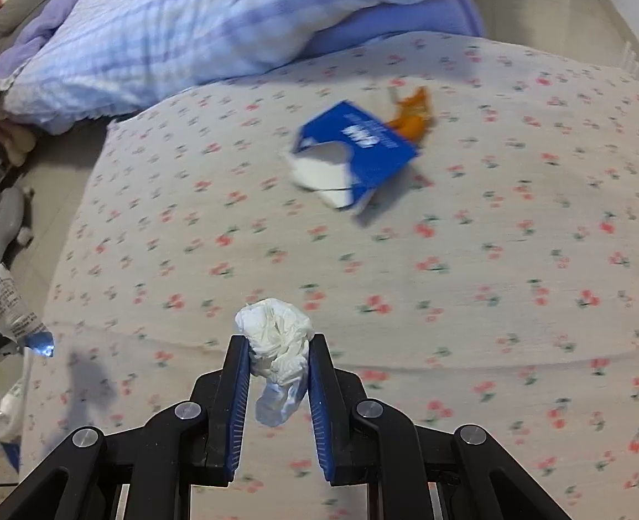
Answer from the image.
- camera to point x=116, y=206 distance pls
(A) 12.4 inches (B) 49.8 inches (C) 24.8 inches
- (A)
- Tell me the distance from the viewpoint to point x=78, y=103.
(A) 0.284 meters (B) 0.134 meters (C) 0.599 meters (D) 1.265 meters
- (C)
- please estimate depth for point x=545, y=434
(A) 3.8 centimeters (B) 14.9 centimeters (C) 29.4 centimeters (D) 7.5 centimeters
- (B)
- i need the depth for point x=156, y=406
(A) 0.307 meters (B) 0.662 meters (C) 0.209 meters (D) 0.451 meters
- (C)
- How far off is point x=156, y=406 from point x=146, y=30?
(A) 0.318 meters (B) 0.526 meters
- (B)
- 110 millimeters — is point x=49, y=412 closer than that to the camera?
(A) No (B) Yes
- (A)
